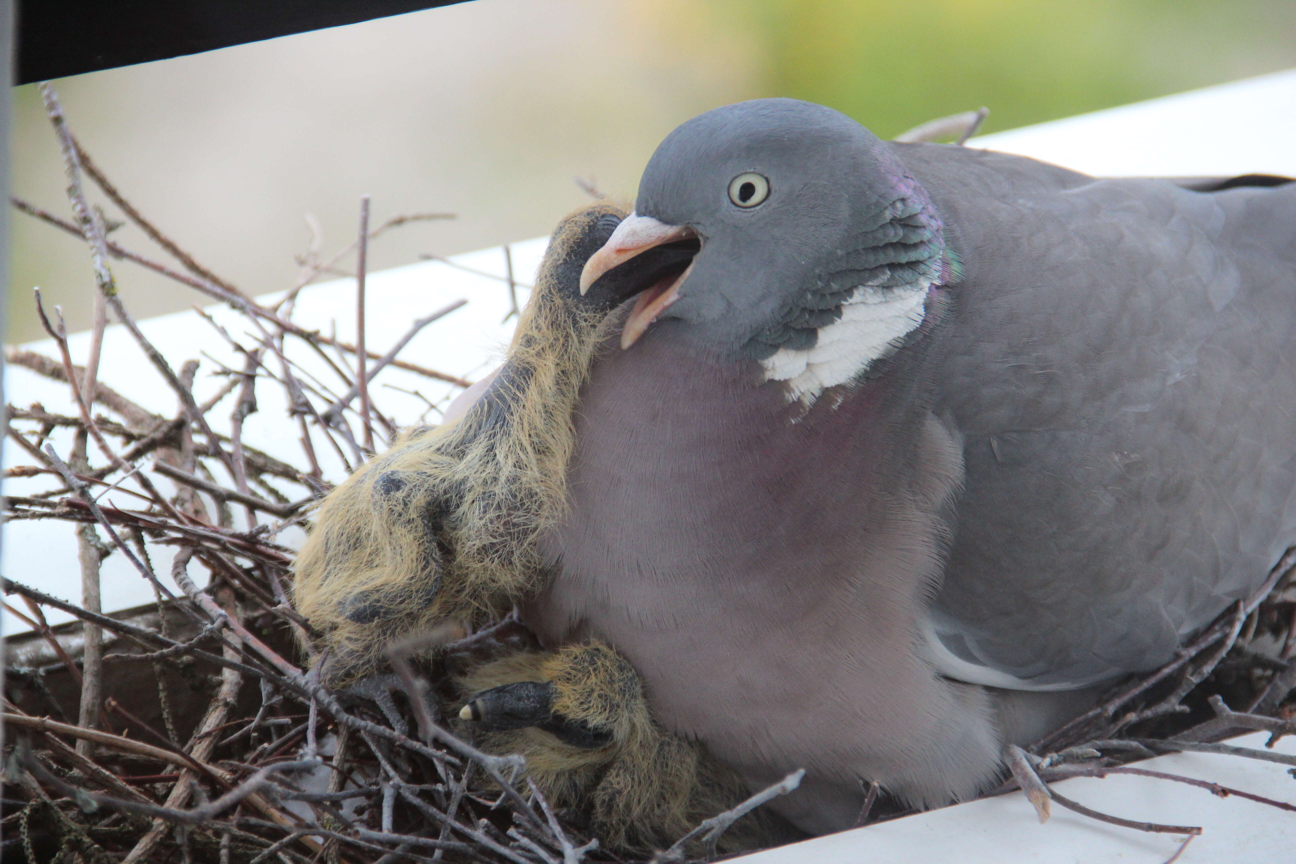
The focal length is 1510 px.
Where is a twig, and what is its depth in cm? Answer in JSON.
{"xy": [106, 273], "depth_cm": 33.2}
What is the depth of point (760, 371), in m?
0.298
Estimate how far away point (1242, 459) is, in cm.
32.7
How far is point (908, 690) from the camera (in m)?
0.306
